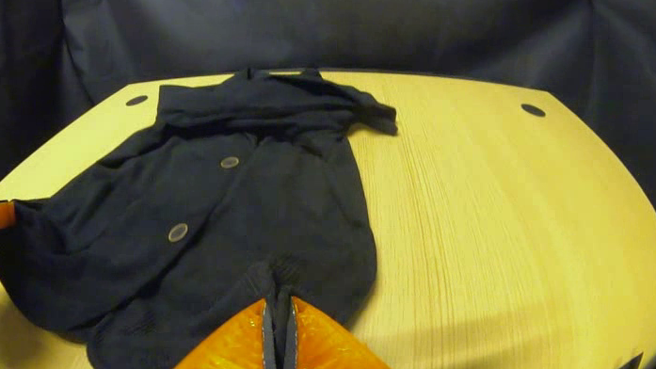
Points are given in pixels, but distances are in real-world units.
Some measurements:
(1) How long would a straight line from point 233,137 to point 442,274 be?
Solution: About 30.3 cm.
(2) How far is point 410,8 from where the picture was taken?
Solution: About 64.1 cm.
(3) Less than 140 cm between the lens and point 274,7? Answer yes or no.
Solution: Yes.
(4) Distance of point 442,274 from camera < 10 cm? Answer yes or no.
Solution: No.
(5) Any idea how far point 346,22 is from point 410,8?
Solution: About 17.1 cm.
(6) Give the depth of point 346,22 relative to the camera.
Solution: About 67.9 cm.
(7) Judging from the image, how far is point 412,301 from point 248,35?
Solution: About 77.0 cm.
